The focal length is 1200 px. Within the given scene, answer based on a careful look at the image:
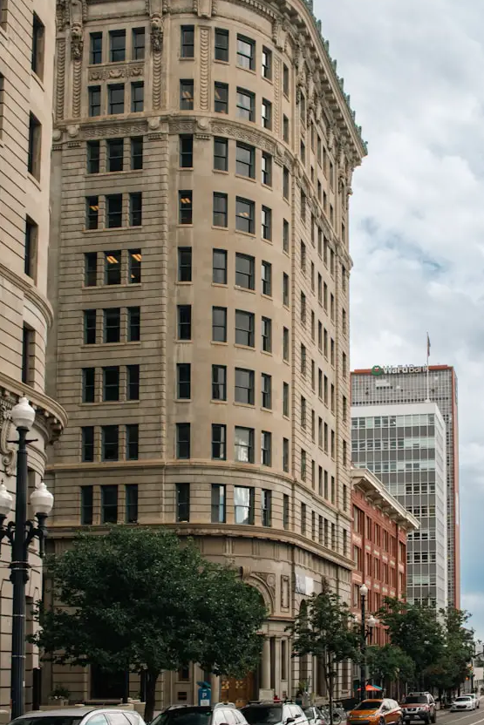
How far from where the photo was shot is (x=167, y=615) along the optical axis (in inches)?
1534

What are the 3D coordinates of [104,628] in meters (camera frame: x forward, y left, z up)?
(38.11, 4.37, -8.44)

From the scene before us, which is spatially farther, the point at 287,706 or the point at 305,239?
the point at 305,239

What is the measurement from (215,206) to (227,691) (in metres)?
25.7

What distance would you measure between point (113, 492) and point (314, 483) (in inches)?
661

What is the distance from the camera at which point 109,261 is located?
6535 cm

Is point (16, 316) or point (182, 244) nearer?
point (16, 316)

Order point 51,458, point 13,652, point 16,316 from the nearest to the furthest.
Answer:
point 13,652 < point 16,316 < point 51,458

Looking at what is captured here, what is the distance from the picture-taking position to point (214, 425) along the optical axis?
6305 centimetres

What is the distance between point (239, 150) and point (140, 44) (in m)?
8.10

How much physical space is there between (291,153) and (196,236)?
33.2 feet

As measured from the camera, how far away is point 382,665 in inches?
2955

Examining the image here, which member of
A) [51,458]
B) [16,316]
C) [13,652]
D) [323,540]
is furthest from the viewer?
[323,540]

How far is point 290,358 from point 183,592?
1263 inches

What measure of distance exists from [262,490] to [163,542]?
23.8m

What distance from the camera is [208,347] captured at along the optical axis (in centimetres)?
6356

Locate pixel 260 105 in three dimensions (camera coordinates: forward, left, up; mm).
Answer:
(68201, -1040, 14584)

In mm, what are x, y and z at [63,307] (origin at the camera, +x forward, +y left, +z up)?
(65000, 9657, 2992)

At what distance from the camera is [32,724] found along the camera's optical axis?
69.6 ft

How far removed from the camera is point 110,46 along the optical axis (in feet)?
222

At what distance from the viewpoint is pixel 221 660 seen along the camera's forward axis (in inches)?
1615

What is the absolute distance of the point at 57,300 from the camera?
65254 millimetres

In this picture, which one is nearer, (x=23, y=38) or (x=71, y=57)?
(x=23, y=38)
